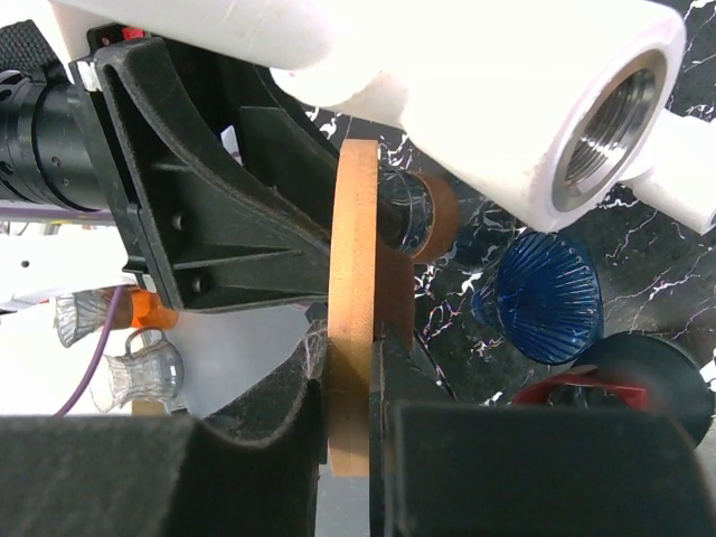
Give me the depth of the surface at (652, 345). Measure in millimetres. 316 mm
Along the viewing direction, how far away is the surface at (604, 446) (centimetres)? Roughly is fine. 3 cm
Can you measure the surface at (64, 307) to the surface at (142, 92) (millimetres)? 758 mm
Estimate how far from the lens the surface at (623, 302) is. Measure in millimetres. 341 mm
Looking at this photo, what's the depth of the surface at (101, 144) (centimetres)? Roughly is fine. 17 cm
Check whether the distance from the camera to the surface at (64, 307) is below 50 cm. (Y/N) N
